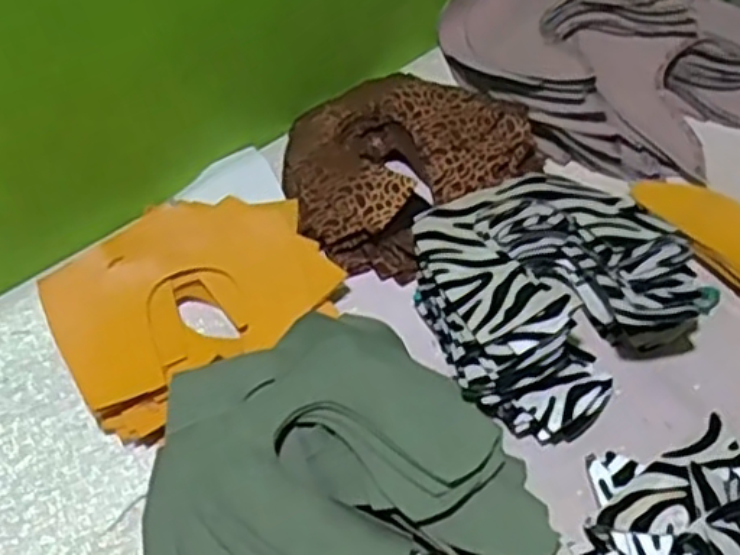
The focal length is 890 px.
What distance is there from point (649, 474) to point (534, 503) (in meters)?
0.070

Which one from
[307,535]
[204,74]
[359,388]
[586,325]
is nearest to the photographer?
[307,535]

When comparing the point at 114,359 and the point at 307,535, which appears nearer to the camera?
the point at 307,535

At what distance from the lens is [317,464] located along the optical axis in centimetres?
51.4

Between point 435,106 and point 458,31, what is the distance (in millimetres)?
112

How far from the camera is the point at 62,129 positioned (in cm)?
62.0

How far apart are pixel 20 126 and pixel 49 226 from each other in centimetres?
7.5

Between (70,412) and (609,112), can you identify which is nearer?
(70,412)

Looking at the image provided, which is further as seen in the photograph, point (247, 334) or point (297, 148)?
point (297, 148)

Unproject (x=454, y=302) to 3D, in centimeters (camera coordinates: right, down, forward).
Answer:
(5.5, 1.6, 57.4)

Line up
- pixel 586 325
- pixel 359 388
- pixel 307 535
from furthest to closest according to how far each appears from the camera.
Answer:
pixel 586 325 > pixel 359 388 > pixel 307 535

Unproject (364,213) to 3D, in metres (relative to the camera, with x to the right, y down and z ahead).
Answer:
(-0.004, -0.047, 0.651)

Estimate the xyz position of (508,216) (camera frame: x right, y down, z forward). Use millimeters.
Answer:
(97, -43, 623)

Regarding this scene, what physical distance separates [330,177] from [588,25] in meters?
0.262

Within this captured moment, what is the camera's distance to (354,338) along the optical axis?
57.3 centimetres

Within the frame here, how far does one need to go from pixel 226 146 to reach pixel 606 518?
0.406 meters

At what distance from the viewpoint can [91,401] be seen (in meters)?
0.584

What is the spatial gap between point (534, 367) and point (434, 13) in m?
0.374

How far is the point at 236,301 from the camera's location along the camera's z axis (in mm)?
631

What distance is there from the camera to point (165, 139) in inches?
26.38

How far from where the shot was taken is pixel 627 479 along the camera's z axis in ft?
1.714

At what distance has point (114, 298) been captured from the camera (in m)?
0.622

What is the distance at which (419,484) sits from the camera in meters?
0.509
